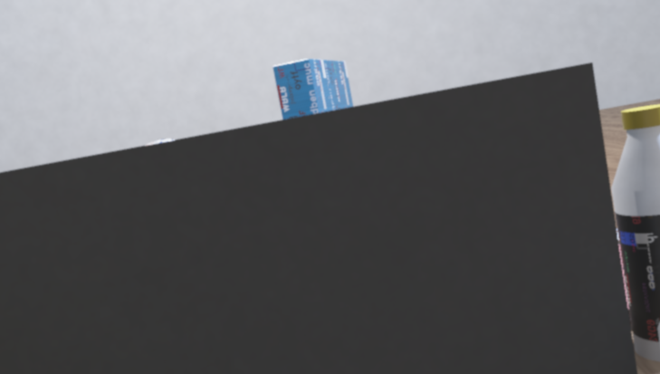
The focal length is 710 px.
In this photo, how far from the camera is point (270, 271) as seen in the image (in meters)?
0.342

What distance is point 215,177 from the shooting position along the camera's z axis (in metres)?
0.336

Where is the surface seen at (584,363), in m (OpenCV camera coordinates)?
(0.125, 0.087, 0.353)

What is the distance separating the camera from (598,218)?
1.134 feet

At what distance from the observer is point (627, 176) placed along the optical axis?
0.511 meters

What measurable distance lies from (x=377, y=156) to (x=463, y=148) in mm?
41

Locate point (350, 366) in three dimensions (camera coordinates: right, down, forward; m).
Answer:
(0.010, 0.087, 0.348)

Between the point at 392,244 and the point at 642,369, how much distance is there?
27.4 centimetres

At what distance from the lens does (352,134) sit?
13.27 inches

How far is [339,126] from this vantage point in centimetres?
33.6

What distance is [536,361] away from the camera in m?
0.352

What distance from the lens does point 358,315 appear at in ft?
1.134

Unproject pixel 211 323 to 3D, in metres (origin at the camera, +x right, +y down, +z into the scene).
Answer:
(-0.057, 0.066, 0.343)

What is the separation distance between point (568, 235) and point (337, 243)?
4.40 inches

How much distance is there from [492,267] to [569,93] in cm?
9.0

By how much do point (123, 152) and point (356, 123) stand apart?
110mm

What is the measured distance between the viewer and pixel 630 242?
1.691 feet
